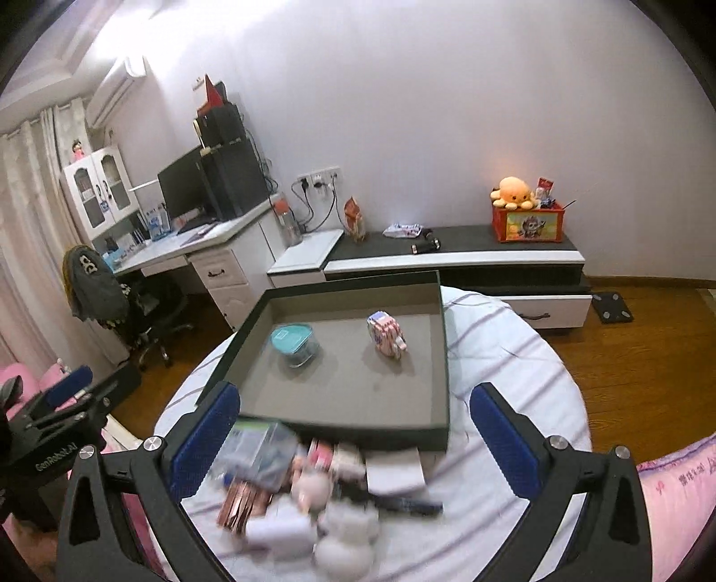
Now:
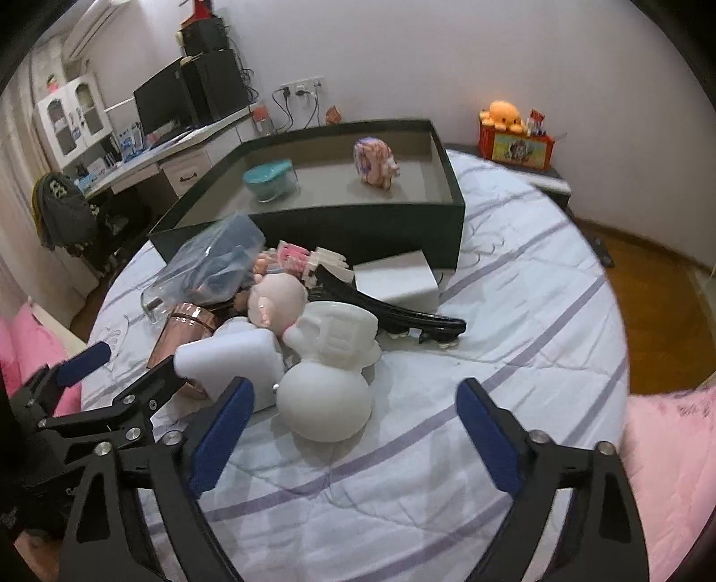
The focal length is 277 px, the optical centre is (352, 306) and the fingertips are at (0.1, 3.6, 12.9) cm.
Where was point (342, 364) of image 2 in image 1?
[355, 543]
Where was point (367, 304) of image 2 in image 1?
[373, 497]
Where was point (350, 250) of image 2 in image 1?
[364, 440]
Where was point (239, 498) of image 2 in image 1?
out of view
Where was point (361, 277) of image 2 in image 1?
[371, 472]
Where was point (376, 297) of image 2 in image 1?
[380, 491]
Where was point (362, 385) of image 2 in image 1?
[367, 552]
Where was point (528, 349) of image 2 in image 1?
[490, 518]
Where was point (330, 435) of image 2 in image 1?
[348, 575]
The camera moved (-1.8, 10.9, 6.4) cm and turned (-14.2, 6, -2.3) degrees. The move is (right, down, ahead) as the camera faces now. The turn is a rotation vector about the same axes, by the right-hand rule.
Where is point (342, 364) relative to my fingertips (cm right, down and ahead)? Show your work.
Match in image 1: (355, 543)
Lens distortion: too large to triangulate
Estimated depth: about 12.5 cm
Right of the camera = (x - centre x) * depth / focal length = (342 - 352) * 12.5 / 277 = -0.5 cm
Down from the camera = (y - centre y) * depth / focal length = (364 - 306) * 12.5 / 277 = 2.6 cm
From the fingertips = (right, down, depth) - fingertips = (-0.5, 2.6, 12.5) - (0.1, 3.6, 12.9) = (-0.6, -1.0, -0.4) cm
Is that point where the fingertips would close? maybe
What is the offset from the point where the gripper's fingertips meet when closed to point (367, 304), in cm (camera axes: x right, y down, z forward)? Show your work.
Match in image 1: (373, 497)
Lens distortion: too large to triangulate
Estimated depth: about 15.5 cm
Right of the camera = (x - centre x) * depth / focal length = (367 - 352) * 15.5 / 277 = 0.8 cm
Down from the camera = (y - centre y) * depth / focal length = (304 - 306) * 15.5 / 277 = -0.1 cm
From the fingertips = (right, down, depth) - fingertips = (0.8, -0.1, 15.5) - (0.1, 3.6, 12.9) = (0.7, -3.7, 2.6) cm
Is that point where the fingertips would close? no
